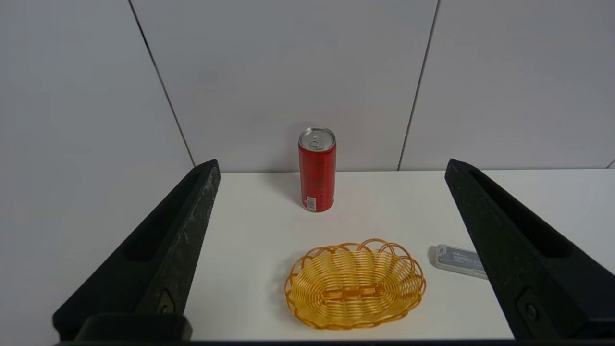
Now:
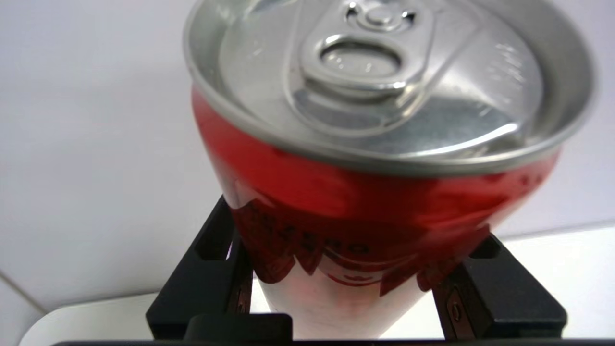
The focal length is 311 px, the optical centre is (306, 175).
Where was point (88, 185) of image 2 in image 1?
[236, 103]
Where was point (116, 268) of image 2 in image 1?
[236, 153]
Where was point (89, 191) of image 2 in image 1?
[235, 107]
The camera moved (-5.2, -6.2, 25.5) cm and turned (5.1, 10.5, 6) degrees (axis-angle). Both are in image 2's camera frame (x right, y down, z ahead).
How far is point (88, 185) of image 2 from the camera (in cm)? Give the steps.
Match in image 1: (236, 103)
Lens distortion: small
Corrected for the turn = (236, 103) rotated by (-5.1, -10.5, -6) degrees = (168, 139)
Parallax in x = 168 - 88 = 80 px
Pixels from centre = 168 - 306 = -138 px
Depth = (focal length × move right - pixels from centre × move ahead) / parallax = (311 × (-5.2) - (-138) × 25.5) / 80 = (-1617.2 - (-3519)) / 80 = 1901.8 / 80 = 23.8 cm
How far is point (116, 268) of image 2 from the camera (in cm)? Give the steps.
Match in image 1: (236, 153)
Lens distortion: small
Corrected for the turn = (236, 153) rotated by (-5.1, -10.5, -6) degrees = (172, 191)
Parallax in y = 191 - 268 = -77 px
Pixels from centre = 191 - 175 = 16 px
Depth = (focal length × move down - pixels from centre × move ahead) / parallax = (311 × (-6.2) - 16 × 25.5) / (-77) = (-1928.2 - 408) / (-77) = -2336.2 / (-77) = 30.3 cm
